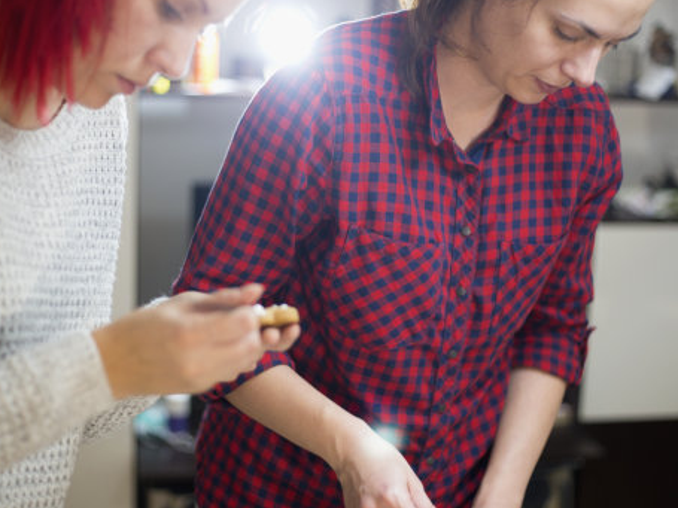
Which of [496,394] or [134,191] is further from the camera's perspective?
[134,191]

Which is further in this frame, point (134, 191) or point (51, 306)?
point (134, 191)

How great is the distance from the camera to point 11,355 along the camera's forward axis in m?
0.82

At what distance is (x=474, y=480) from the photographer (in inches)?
50.2

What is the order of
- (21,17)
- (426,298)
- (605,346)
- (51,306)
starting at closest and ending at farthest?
(21,17) < (51,306) < (426,298) < (605,346)

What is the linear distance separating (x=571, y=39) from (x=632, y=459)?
2.08 m

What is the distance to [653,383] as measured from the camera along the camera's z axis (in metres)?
2.76

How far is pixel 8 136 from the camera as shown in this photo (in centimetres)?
86

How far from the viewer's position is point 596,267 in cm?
263

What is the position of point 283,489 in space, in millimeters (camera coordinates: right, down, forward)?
(-76, 323, 1181)

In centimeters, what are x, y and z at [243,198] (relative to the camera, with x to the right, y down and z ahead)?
(-12, -7, 105)

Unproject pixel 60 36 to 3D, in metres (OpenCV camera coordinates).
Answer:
(-0.25, -0.20, 0.77)

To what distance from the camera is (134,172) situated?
231 cm

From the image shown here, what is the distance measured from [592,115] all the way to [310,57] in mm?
431

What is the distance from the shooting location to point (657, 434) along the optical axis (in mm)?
2803

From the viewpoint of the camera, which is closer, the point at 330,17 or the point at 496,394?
the point at 496,394

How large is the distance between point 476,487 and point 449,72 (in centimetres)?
61

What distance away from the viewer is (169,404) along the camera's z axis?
8.42ft

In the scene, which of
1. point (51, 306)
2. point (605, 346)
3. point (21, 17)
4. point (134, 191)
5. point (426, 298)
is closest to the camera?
point (21, 17)

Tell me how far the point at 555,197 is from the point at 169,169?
6.43 feet

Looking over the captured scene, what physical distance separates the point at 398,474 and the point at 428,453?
20cm

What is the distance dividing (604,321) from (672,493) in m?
0.65

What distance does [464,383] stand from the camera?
1.20 metres
